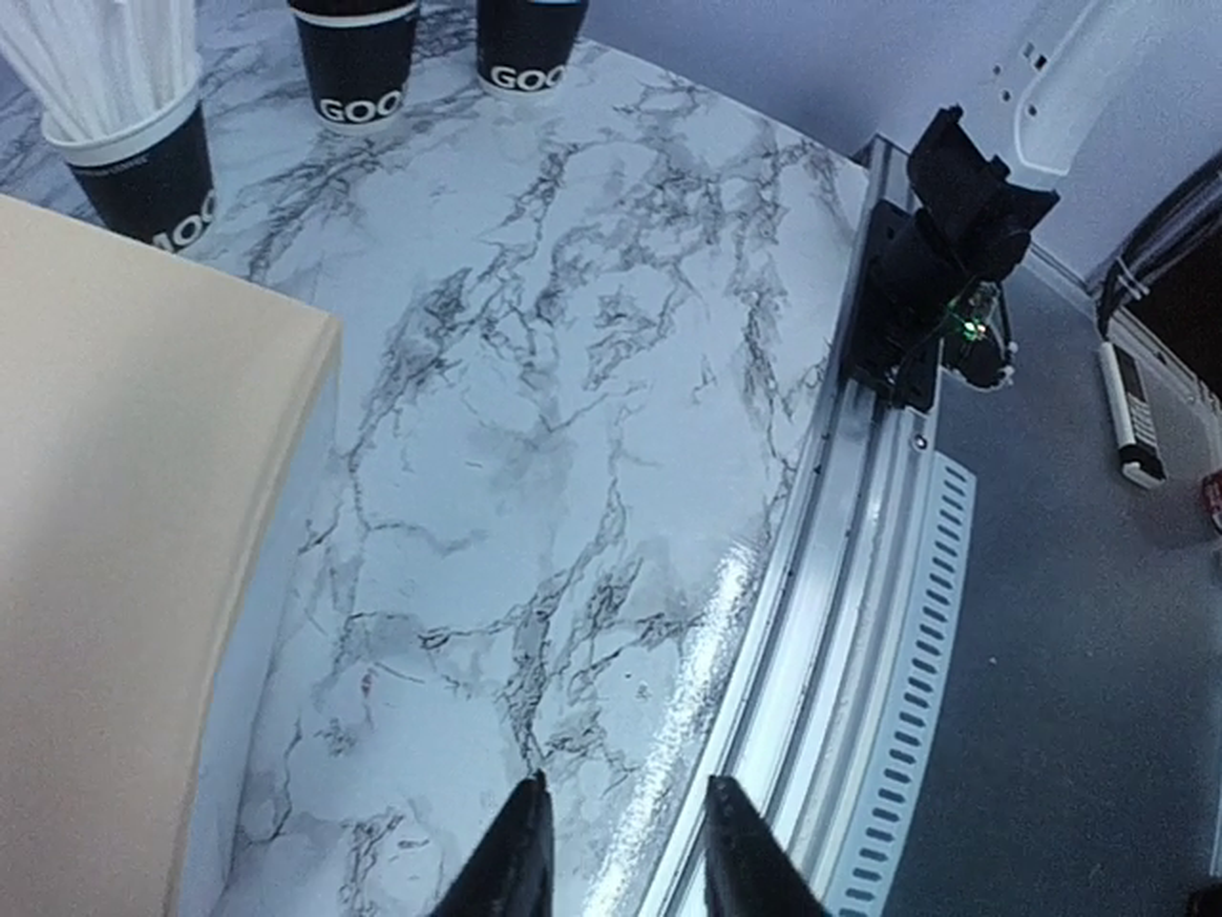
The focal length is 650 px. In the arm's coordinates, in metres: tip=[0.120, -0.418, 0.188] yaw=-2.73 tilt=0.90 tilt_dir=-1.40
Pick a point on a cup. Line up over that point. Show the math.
Cup: at (527, 37)
Spot straight below the gripper: (514, 771)
Error right in the image ≈ -0.031 m, ignoring height (the point only appears right of the landing spot because of the viewpoint)
Error up in the image ≈ 0.422 m
Image right, in the arm's axes = (cos(yaw), sin(yaw)) = (cos(-2.73), sin(-2.73)) = (-0.916, -0.400)
Image up, in the arm's axes = (-sin(yaw), cos(yaw)) = (0.400, -0.916)
Move = error right × image right + error up × image up = -0.031 × (-0.916, -0.400) + 0.422 × (0.400, -0.916) = (0.197, -0.374) m
Goal = tip + move = (0.120, -0.418) + (0.197, -0.374) = (0.317, -0.792) m
Length of the move = √(0.197² + (-0.374)²) = 0.423 m
Already lined up (within 0.02 m)? 0.423 ≥ 0.02, so no
